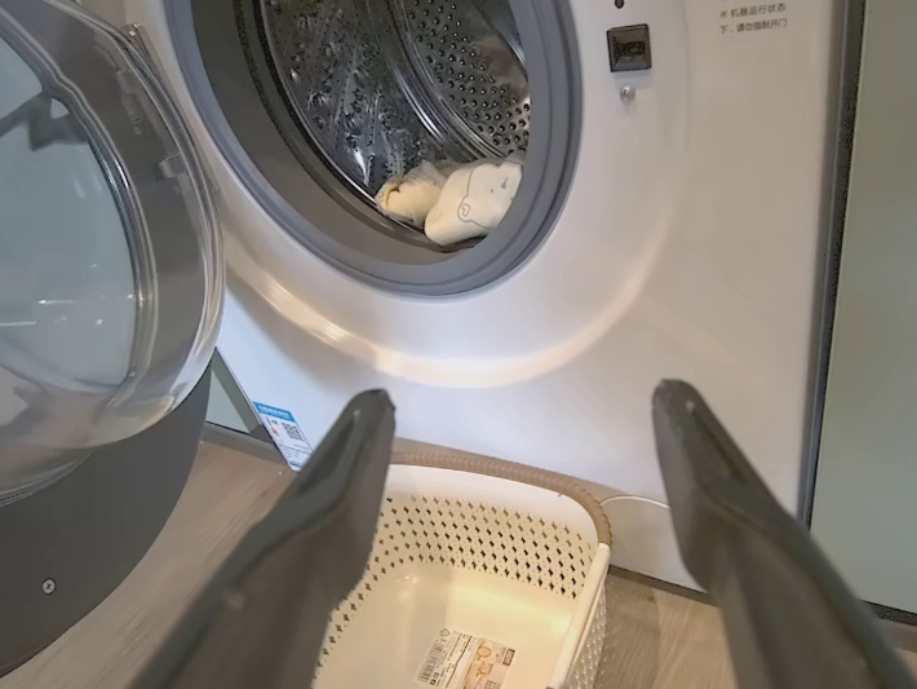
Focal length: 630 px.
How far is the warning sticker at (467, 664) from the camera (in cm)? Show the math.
Physical size ~ 7.6 cm
Edge pixels: (429, 650), (504, 679)
Size in the image = sqrt((504 - 429)**2 + (679 - 650)**2) = 80 px
Depth = focal length * physical size / size in the image = 630 * 7.6 / 80 = 59.9 cm
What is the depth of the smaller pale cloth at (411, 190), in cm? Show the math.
Physical size ~ 6.0 cm
Edge pixels: (395, 218), (428, 162)
Size in the image = sqrt((428 - 395)**2 + (218 - 162)**2) = 65 px
Depth = focal length * physical size / size in the image = 630 * 6.0 / 65 = 58.2 cm
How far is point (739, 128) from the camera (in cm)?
30.5
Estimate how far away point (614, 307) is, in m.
0.42
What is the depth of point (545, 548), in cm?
58.3
